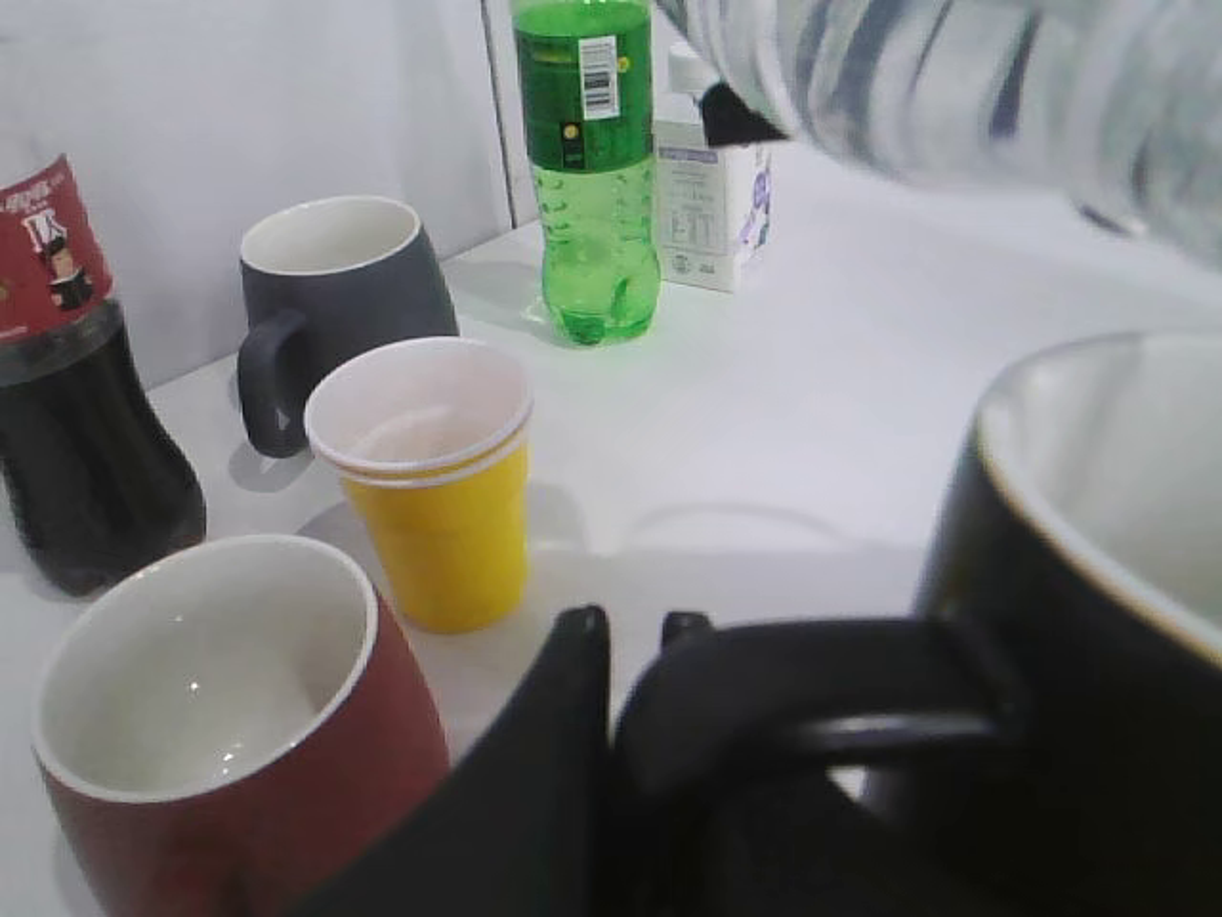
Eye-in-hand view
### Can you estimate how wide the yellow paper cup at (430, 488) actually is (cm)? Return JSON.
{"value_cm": 5.8}

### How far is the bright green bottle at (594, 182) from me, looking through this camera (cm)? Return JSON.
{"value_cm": 43.0}

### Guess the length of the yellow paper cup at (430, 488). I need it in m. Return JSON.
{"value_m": 0.099}

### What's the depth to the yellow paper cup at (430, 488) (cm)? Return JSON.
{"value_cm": 27.8}

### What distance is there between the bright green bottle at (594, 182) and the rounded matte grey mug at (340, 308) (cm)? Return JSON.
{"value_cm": 13.0}

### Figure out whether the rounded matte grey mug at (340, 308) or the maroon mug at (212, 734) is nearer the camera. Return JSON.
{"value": "maroon mug"}

